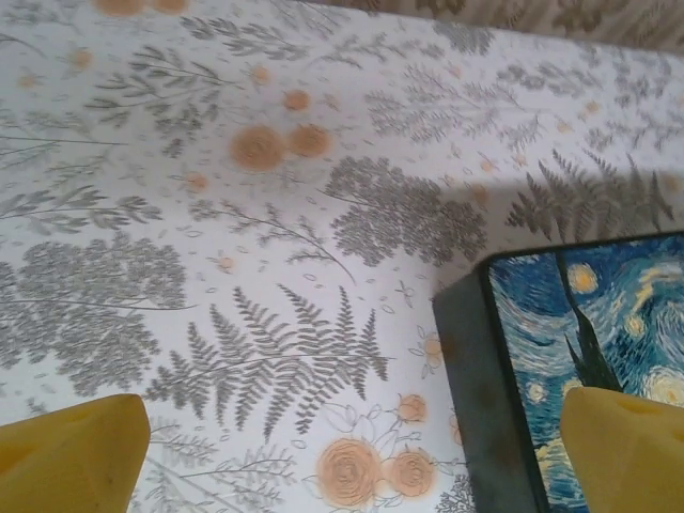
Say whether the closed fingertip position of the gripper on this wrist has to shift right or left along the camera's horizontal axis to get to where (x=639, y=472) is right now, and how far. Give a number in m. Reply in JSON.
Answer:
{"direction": "right", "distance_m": 0.048}

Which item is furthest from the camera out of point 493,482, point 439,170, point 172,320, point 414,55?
point 414,55

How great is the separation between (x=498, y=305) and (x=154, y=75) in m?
0.310

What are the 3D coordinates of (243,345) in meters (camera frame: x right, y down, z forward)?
(-0.068, 0.059, 0.277)

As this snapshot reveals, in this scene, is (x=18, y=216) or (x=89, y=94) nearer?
(x=18, y=216)

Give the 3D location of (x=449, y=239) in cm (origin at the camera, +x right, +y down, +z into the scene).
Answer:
(8.0, -1.3, 32.1)

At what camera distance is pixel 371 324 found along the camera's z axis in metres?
0.293

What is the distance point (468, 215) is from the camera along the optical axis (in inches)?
12.97

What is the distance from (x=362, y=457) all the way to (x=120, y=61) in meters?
0.349

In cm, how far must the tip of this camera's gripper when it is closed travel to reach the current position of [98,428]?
5.1

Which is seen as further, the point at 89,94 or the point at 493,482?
the point at 89,94

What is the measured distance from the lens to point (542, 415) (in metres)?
0.204

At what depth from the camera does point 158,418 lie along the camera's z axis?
10.14 inches

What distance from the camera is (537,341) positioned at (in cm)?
21.5

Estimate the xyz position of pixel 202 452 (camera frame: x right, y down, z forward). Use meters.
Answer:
(-0.088, 0.121, 0.255)

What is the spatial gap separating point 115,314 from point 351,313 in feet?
0.514

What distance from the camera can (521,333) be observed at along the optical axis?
216mm

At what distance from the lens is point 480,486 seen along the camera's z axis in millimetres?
256

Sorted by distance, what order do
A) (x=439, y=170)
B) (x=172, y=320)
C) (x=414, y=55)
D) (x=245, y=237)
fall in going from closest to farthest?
(x=172, y=320)
(x=245, y=237)
(x=439, y=170)
(x=414, y=55)

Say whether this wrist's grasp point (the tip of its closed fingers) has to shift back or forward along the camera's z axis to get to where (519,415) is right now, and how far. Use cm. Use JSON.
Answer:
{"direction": "forward", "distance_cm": 11.0}

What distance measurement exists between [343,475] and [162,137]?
0.893ft

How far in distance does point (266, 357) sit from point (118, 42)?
0.923ft

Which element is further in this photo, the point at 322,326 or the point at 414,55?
the point at 414,55

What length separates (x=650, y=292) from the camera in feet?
0.763

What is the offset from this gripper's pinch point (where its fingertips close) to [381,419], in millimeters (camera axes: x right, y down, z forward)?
(22, 73, 181)

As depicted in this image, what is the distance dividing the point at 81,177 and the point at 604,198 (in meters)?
0.415

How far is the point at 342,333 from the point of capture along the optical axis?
28.8 cm
